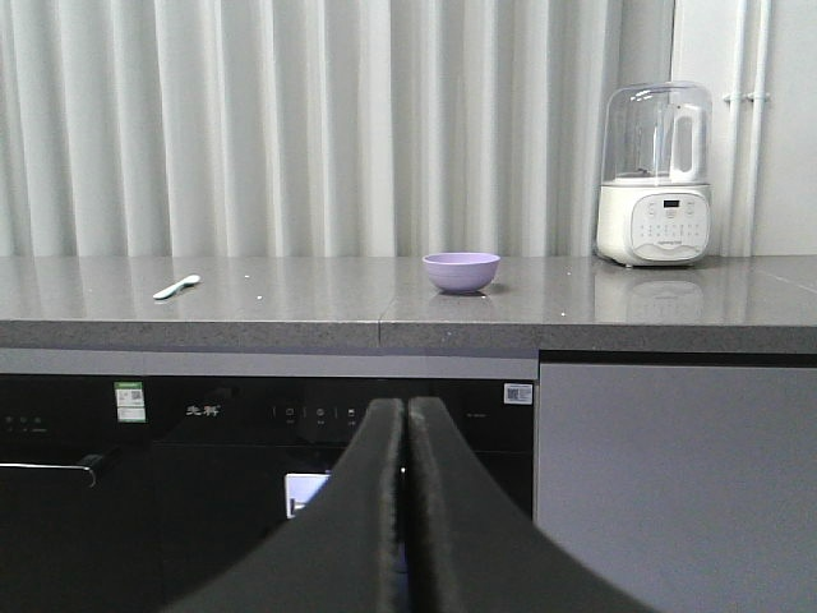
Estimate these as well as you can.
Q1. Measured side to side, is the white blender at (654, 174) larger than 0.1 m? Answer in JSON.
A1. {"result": true}

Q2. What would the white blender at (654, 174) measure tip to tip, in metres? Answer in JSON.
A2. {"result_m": 0.36}

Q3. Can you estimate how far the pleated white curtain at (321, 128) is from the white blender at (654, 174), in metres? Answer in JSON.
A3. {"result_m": 0.75}

